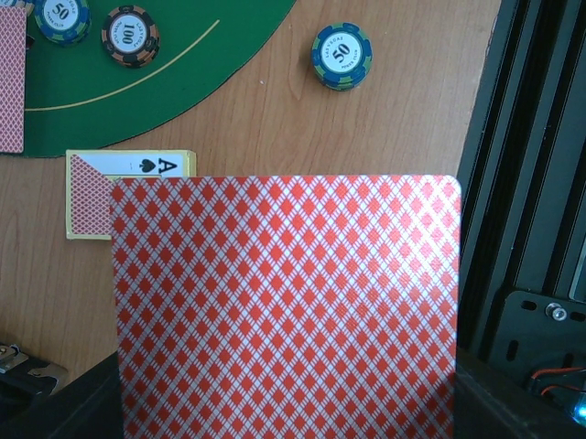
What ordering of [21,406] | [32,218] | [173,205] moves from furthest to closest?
[32,218] > [21,406] > [173,205]

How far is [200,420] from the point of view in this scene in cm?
6.6

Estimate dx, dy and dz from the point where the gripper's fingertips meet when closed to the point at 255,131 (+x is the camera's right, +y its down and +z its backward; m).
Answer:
(-0.026, -0.101, -0.170)

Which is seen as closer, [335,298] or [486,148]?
[335,298]

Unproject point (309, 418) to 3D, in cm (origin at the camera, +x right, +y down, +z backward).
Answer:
(0.4, 3.6, -6.5)

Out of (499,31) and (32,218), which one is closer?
(499,31)

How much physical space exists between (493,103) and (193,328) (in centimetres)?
28.5

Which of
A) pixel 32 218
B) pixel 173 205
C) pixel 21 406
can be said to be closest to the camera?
pixel 173 205

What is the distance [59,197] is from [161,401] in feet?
0.88

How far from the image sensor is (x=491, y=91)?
26.3 centimetres

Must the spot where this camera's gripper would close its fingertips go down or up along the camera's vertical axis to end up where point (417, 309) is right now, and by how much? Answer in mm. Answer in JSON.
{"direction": "up", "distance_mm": 18}

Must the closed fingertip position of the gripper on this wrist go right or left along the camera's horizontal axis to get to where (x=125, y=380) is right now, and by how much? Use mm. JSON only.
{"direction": "left", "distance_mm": 30}

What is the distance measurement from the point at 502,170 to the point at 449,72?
0.08 m

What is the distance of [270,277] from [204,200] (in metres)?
0.02

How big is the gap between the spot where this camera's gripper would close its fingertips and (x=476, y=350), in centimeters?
23.3

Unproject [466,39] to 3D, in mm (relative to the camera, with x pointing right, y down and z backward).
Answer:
(126, -130, -253)

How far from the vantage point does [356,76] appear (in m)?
0.24

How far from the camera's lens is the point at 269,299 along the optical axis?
64 millimetres

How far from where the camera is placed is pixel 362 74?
24.0cm

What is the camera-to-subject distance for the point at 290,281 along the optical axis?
0.06 meters

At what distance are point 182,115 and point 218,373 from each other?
0.784 ft

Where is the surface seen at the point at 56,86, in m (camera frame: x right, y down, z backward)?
(-0.177, -0.103, -0.269)

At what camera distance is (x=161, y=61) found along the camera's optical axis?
26.4cm

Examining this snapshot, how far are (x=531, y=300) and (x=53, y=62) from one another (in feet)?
1.30

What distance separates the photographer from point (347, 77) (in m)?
0.24

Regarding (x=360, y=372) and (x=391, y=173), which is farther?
(x=391, y=173)

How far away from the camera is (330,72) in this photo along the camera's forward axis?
0.24m
